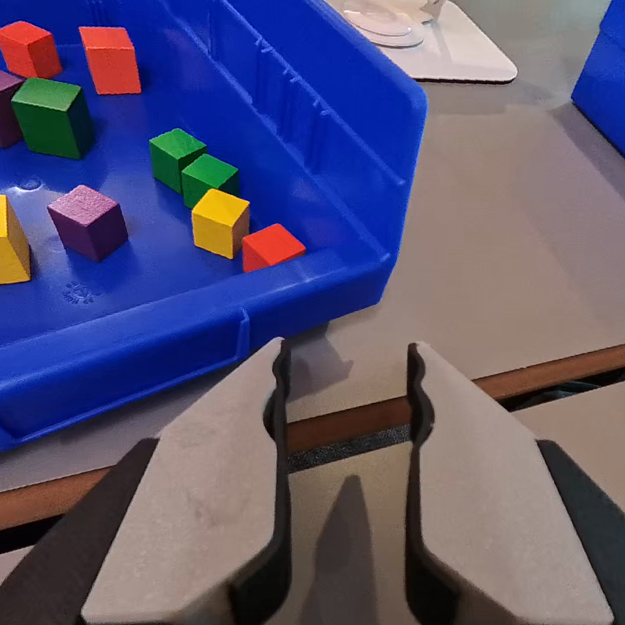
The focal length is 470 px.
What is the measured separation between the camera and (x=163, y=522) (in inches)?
2.88

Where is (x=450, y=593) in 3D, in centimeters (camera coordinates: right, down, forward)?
(2.0, 4.1, 6.1)

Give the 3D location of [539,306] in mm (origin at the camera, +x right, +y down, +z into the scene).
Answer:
(126, -1, 251)

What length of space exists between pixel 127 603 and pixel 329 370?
5.88 inches

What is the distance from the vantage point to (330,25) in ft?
0.588

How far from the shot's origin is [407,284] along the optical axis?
248 mm

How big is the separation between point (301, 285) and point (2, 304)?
0.128 metres

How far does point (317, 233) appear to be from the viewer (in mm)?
211

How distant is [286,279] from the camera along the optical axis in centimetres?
16.6

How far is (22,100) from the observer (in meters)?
0.253

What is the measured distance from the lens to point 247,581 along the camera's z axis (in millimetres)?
63

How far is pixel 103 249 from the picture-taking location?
0.739 ft

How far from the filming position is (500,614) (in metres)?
0.055

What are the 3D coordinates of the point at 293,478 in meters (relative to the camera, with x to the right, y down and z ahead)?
(-0.006, 0.064, 0.170)

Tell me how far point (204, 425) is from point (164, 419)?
0.093 meters
